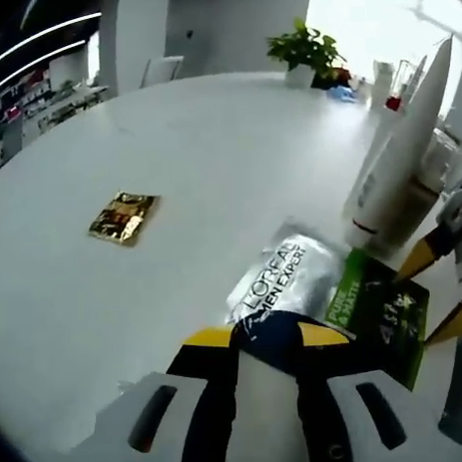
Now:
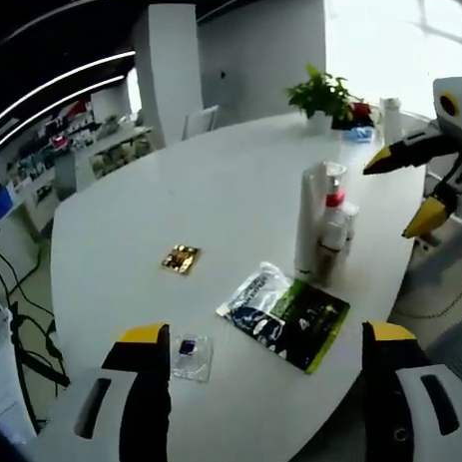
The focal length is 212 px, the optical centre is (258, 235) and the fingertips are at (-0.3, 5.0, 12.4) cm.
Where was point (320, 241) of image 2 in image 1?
[417, 180]
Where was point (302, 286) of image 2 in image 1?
[364, 261]
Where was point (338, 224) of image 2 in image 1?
[444, 159]
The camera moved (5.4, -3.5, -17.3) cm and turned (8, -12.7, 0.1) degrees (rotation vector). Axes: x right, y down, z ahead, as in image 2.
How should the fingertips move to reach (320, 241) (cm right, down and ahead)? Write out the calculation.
Match in image 1: (417, 180)
Lens distortion: too large to triangulate
Depth ≈ 26.0 cm
Right of the camera ≈ 7.9 cm
Down from the camera ≈ 0.8 cm
Offset = (right, down, depth) − fingertips = (7.9, 0.8, 26.0) − (-0.3, 5.0, 12.4) = (8.2, -4.2, 13.6) cm
Would the fingertips close on that exact spot? no
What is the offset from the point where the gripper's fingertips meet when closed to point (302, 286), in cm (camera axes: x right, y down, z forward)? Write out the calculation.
Match in image 1: (364, 261)
Lens distortion: large, but it mostly cancels out here
With the camera's turn undone = (364, 261) rotated by (-8, 12.7, -0.1) degrees = (436, 298)
Parallax in x = 436 − 302 = 134 px
Pixels from centre = 436 − 258 = 178 px
Depth = (focal length × move right − pixels from centre × move ahead) / parallax = (212 × 5.4 − 178 × (-17.3)) / 134 = (1144.8 − (-3079.4)) / 134 = 4224.2 / 134 = 31.5 cm
Right of the camera ≈ 6.9 cm
Down from the camera ≈ 7.9 cm
Offset = (right, down, depth) − fingertips = (6.9, 7.9, 31.5) − (-0.3, 5.0, 12.4) = (7.2, 2.9, 19.1) cm
Would the fingertips close on that exact spot? no
